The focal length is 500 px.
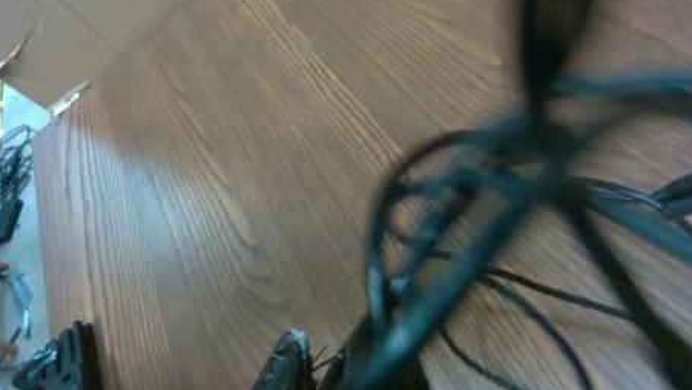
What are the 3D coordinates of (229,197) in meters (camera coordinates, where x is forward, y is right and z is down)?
(0.521, -0.123, 0.002)

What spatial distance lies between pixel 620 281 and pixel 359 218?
0.670ft

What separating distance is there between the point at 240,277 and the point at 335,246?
10.1cm

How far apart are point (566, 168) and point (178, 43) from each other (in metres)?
0.555

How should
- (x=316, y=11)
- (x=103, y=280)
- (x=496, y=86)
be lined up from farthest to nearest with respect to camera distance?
(x=316, y=11) → (x=103, y=280) → (x=496, y=86)

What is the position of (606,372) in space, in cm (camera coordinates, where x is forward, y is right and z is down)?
(31.3, 16.2, 11.0)

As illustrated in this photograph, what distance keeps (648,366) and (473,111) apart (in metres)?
0.233

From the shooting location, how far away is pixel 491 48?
0.461 m

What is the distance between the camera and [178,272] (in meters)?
0.504

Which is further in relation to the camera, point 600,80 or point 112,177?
point 112,177

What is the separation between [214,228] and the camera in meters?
0.511

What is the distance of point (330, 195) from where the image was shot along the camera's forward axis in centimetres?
46.5

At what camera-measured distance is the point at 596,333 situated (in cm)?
32.5

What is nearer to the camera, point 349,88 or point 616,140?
point 616,140

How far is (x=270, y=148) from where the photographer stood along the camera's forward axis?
52.7 cm

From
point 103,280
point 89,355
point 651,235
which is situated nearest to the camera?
point 651,235

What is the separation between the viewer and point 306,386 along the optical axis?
0.074 meters

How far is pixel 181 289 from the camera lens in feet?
1.620

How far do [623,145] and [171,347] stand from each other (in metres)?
0.423

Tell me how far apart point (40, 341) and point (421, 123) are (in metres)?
1.896

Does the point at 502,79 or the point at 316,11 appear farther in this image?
the point at 316,11

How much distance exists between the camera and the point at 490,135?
0.422m

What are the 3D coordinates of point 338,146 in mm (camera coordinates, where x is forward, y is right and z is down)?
(488, -8, -48)
